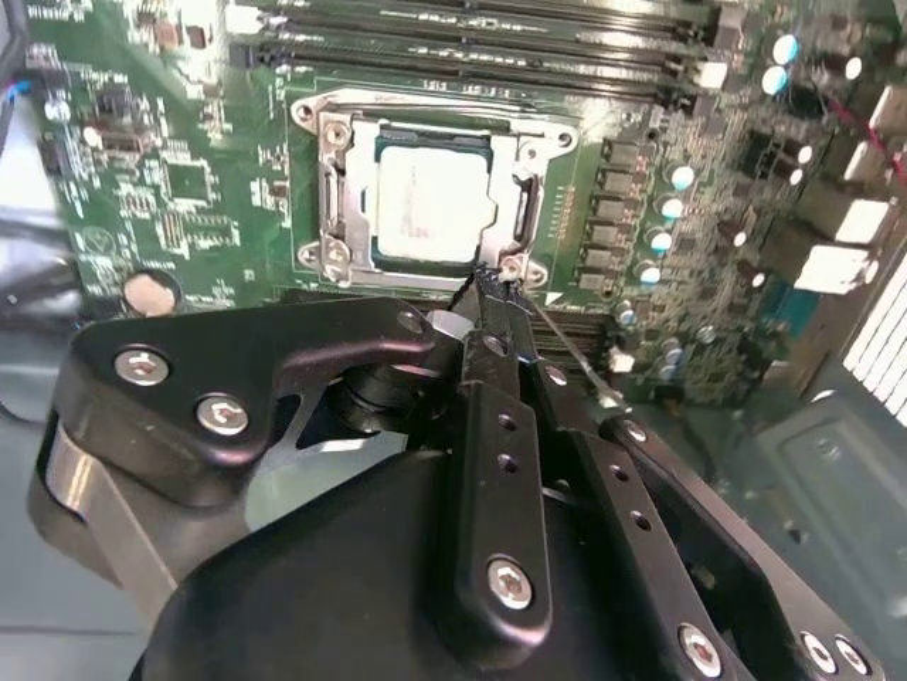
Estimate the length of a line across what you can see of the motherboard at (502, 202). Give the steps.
True size ≈ 30.4 cm
Opposite edges: (60, 202), (890, 202)
Size in the image = 890 - 60 = 830 px
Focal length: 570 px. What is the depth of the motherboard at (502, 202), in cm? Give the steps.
Depth = focal length × true size / size in the image = 570 × 30.4 / 830 = 20.9 cm
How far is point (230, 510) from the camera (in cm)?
7.0
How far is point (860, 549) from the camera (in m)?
0.173
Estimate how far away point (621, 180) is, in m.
0.207
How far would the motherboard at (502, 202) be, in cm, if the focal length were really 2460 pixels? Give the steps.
Depth = focal length × true size / size in the image = 2460 × 30.4 / 830 = 90.1 cm
